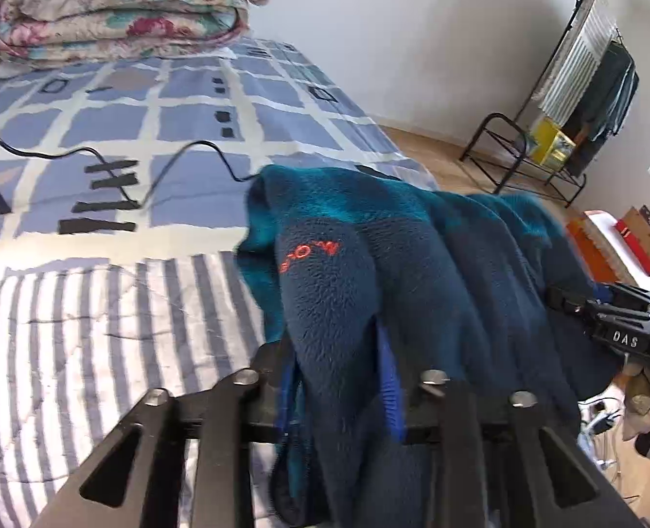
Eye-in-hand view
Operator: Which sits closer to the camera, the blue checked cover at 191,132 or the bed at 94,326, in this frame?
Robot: The bed
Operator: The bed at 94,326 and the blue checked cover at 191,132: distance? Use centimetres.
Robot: About 28.1 cm
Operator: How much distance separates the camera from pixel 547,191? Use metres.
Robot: About 2.164 m
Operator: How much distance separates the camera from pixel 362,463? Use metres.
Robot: About 0.090 m
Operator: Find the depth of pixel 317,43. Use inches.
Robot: About 40.0 in
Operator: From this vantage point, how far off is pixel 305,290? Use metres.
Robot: About 0.105 m
